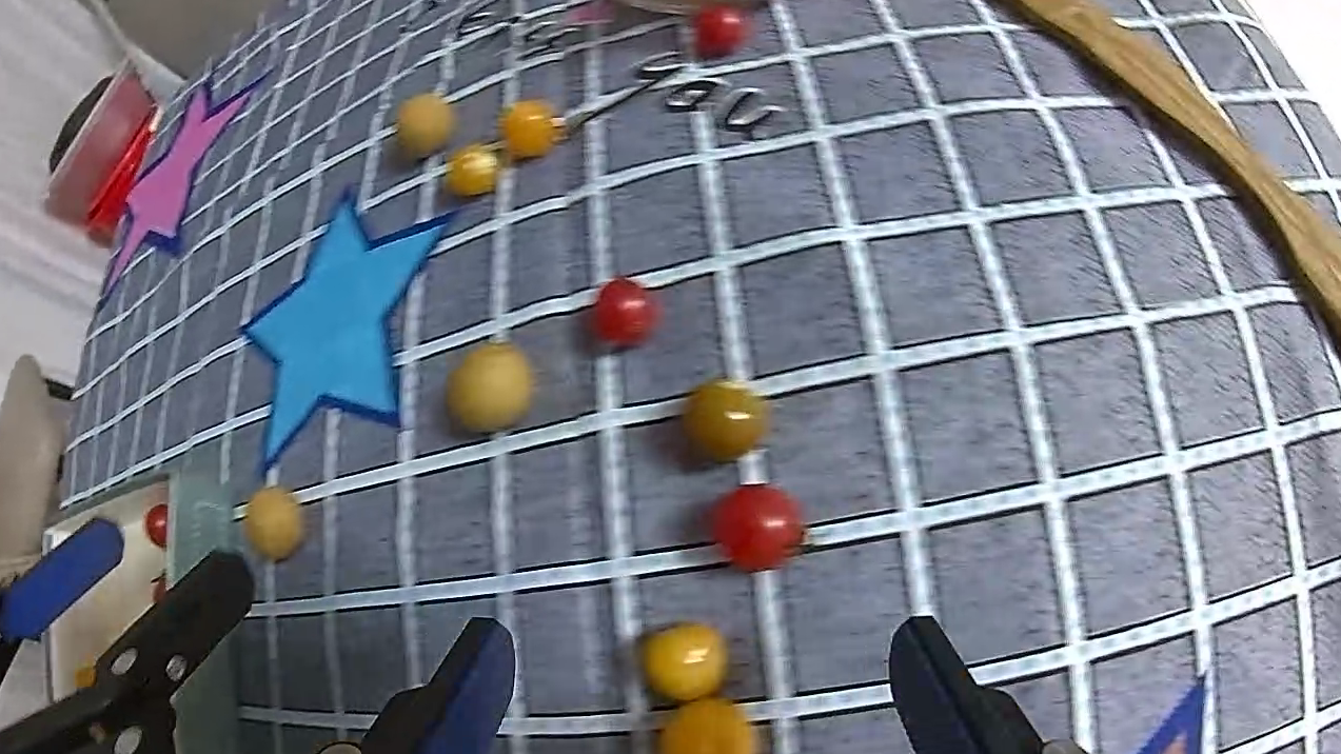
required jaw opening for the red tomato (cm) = 2.1
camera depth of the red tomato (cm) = 15.3
